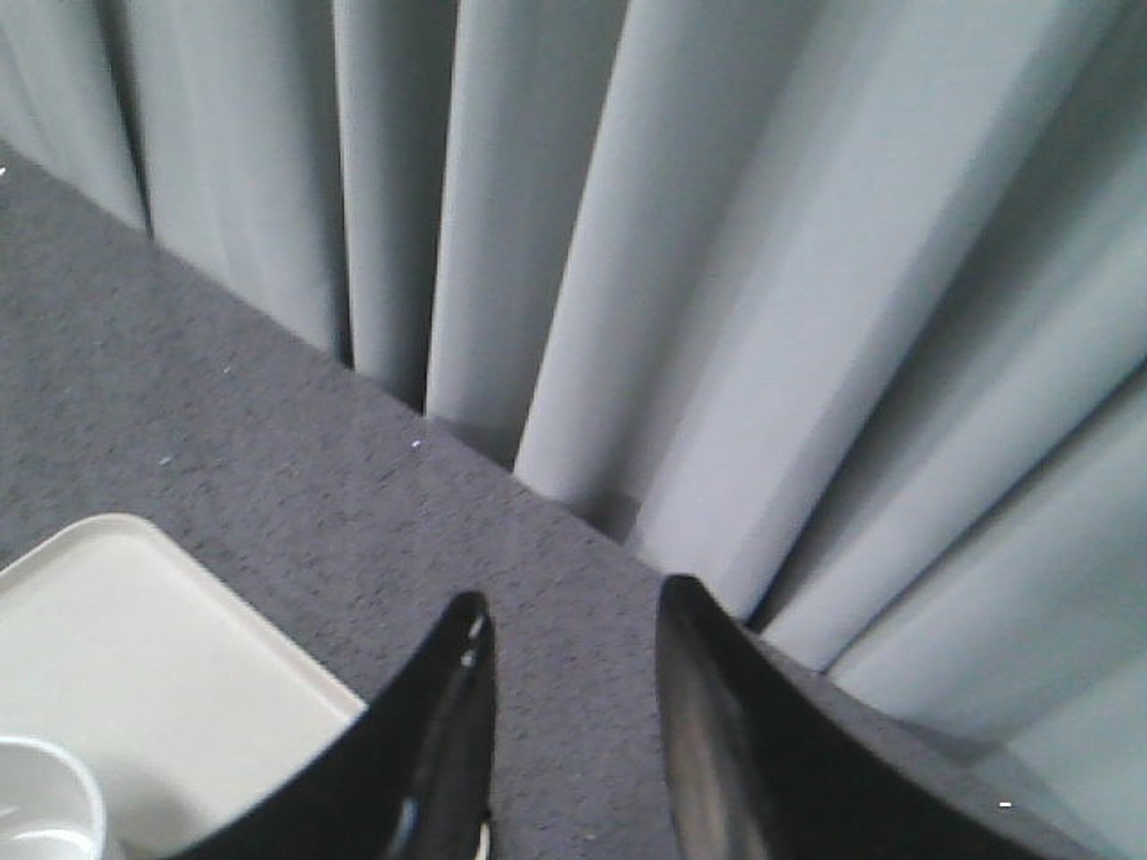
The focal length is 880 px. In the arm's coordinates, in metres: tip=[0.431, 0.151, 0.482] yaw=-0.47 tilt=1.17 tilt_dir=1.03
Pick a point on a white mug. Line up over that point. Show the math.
White mug: pixel (54, 816)
Spot straight below the gripper: below the picture
Offset right in the picture ≈ -0.194 m
Offset up in the picture ≈ 0.107 m
Picture right, in the arm's axes = (cos(yaw), sin(yaw)) = (cos(-0.47), sin(-0.47)) = (0.892, -0.453)
Picture up, in the arm's axes = (-sin(yaw), cos(yaw)) = (0.453, 0.892)
Move = offset right × picture right + offset up × picture up = -0.194 × (0.892, -0.453) + 0.107 × (0.453, 0.892) = (-0.125, 0.183) m
New position = tip + move = (0.431, 0.151) + (-0.125, 0.183) = (0.306, 0.334) m
Length of the move = √((-0.125)² + 0.183²) = 0.222 m
Lined up before the move (within 0.02 m)? 0.222 ≥ 0.02, so no
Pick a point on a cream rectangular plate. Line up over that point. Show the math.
Cream rectangular plate: pixel (137, 663)
Spot straight below the gripper: below the picture
Offset right in the picture ≈ -0.182 m
Offset up in the picture ≈ 0.184 m
Picture right, in the arm's axes = (cos(yaw), sin(yaw)) = (cos(-0.47), sin(-0.47)) = (0.892, -0.453)
Picture up, in the arm's axes = (-sin(yaw), cos(yaw)) = (0.453, 0.892)
Move = offset right × picture right + offset up × picture up = -0.182 × (0.892, -0.453) + 0.184 × (0.453, 0.892) = (-0.079, 0.247) m
New position = tip + move = (0.431, 0.151) + (-0.079, 0.247) = (0.352, 0.398) m
Length of the move = √((-0.079)² + 0.247²) = 0.259 m
Lined up before the move (within 0.02 m)? 0.259 ≥ 0.02, so no
